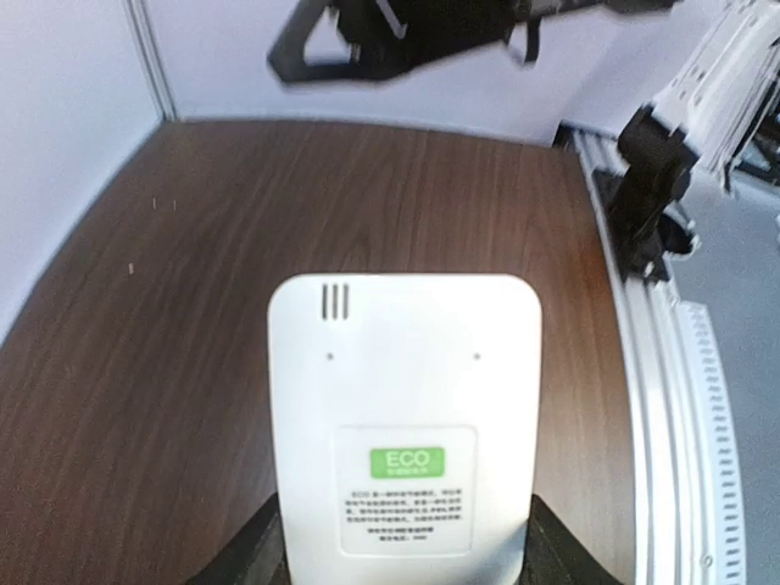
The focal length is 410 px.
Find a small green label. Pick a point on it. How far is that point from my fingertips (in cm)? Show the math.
Where the fingertips would meet: at (404, 516), depth ≈ 9.3 cm
Small green label: at (410, 462), depth ≈ 7.6 cm
Ahead = object depth - fingertip depth = 7.6 - 9.3 = -1.7 cm
Right of the fingertips ≈ 0.1 cm
Down from the fingertips ≈ -2.2 cm
Total distance = √(ahead² + right² + down²) = √((-1.7)² + 0.1² + (-2.2)²) = 2.8 cm
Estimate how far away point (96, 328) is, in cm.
35.7
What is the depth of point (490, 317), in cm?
7.6
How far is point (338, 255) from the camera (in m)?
0.416
